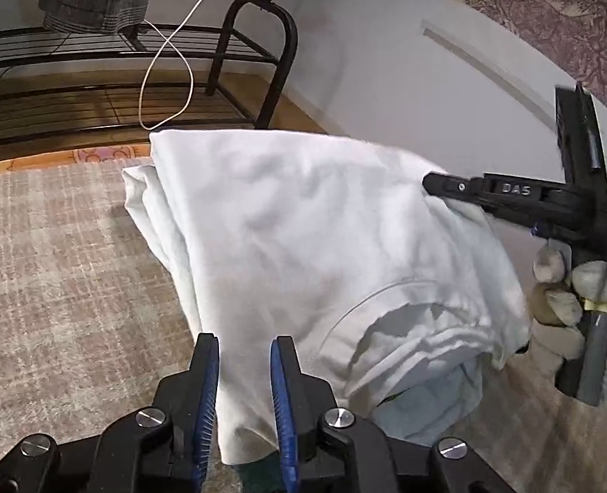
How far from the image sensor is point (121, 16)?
480 millimetres

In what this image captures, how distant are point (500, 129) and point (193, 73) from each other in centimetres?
99.4

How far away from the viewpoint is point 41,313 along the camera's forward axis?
0.524 ft

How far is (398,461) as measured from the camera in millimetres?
69

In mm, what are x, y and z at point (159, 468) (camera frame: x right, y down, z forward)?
(-27, 44, 60)

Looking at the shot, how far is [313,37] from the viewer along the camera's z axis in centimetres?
123.1

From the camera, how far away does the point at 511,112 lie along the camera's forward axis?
784 mm

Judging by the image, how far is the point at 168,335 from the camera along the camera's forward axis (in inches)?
7.35

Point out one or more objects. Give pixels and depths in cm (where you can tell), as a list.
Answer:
- white wall (454, 68): 87.6 cm
- small white garment (302, 239): 19.7 cm
- black metal rack (20, 57)
- white cable (174, 50)

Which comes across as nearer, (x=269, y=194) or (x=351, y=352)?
(x=351, y=352)

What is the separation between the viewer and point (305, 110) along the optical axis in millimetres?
1352

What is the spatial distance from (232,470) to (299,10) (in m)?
1.492

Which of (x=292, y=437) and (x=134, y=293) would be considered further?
(x=134, y=293)

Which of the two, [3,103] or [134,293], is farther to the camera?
[3,103]

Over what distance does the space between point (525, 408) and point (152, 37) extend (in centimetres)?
105.1

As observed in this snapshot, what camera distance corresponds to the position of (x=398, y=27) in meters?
0.964

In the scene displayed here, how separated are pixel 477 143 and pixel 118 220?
3.005 feet

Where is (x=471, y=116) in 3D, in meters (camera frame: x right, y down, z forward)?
(0.454, -0.337, 0.879)
